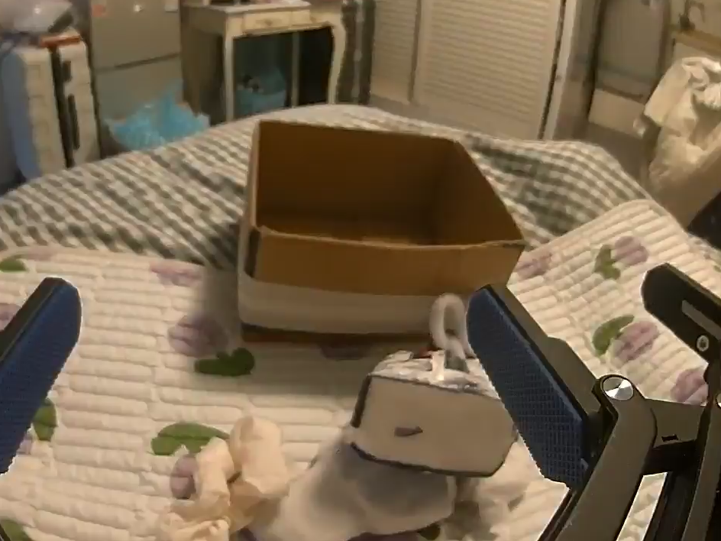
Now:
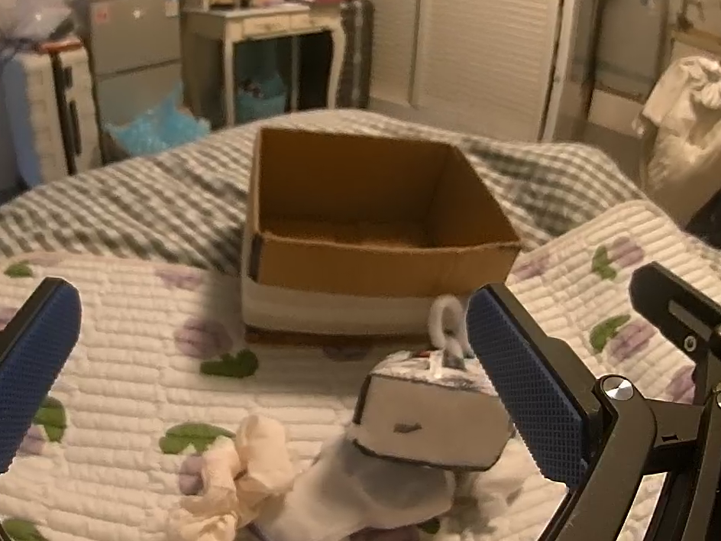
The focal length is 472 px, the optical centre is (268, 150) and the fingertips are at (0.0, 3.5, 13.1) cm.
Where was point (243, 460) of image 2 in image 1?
[236, 463]
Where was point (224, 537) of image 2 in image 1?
out of view
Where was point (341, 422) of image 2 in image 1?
[338, 424]
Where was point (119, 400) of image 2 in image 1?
[109, 399]
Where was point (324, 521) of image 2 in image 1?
[320, 527]
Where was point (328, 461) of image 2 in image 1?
[324, 464]
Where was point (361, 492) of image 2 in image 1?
[359, 497]
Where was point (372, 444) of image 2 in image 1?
[371, 448]
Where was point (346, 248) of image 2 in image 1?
[346, 245]
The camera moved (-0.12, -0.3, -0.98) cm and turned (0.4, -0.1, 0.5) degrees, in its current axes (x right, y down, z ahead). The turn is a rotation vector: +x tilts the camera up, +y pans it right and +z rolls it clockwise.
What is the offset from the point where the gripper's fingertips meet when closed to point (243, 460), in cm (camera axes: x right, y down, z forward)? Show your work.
Same point in image 1: (236, 463)
Lens distortion: too large to triangulate
Depth: about 21.2 cm
Right of the camera: about -1.3 cm
Down from the camera: about 16.5 cm
Offset = (right, down, depth) - fingertips = (-1.3, 16.5, 21.2) - (0.0, 3.5, 13.1) = (-1.3, 13.0, 8.1) cm
Between the fingers? no
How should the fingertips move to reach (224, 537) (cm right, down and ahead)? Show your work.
Same point in image 1: out of view, so can't triangulate
Depth: about 18.2 cm
Right of the camera: about -2.2 cm
Down from the camera: about 20.0 cm
Offset = (right, down, depth) - fingertips = (-2.2, 20.0, 18.2) - (0.0, 3.5, 13.1) = (-2.2, 16.5, 5.1) cm
Between the fingers? no
